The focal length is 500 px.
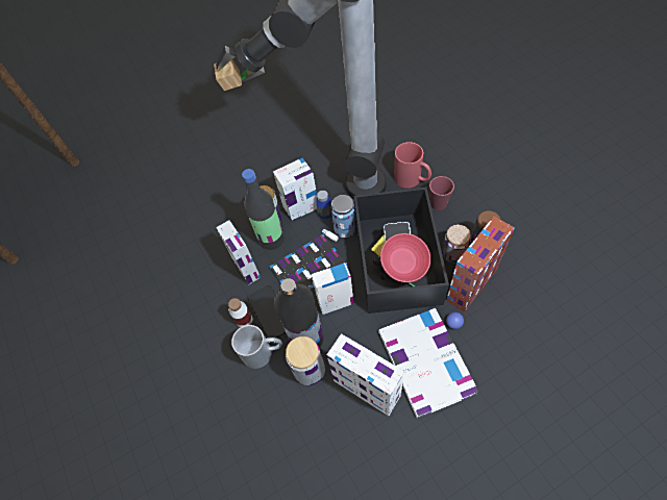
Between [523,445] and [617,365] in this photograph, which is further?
[617,365]

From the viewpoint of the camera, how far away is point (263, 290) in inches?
54.02

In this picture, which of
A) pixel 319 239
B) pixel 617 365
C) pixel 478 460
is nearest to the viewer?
pixel 478 460

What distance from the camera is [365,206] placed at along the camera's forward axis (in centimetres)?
140.8

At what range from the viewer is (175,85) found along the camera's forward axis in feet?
6.011

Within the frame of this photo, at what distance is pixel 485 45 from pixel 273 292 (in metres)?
1.200

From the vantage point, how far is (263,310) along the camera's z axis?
134.0cm

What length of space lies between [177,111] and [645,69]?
1.610 metres

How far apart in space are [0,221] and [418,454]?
1.434 m

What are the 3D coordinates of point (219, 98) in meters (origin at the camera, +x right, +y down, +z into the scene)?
(-0.407, -0.541, 1.780)

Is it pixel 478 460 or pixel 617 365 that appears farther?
pixel 617 365

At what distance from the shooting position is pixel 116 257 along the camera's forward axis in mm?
1474

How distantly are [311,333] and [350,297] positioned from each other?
171 millimetres

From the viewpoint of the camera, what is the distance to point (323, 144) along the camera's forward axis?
163.2cm

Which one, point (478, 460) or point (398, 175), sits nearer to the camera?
point (478, 460)

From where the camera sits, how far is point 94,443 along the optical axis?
120.9 centimetres

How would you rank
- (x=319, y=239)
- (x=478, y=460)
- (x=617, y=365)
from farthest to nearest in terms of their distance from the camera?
(x=319, y=239) → (x=617, y=365) → (x=478, y=460)

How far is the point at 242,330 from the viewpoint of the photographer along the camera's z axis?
4.036 feet

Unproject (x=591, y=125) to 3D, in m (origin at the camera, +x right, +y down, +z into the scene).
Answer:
(0.817, -0.395, 1.582)

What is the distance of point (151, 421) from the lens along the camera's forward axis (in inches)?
48.21

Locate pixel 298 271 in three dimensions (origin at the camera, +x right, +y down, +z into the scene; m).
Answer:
(-0.097, 0.060, 1.391)

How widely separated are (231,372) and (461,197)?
2.688 ft

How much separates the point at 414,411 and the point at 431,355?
5.56 inches
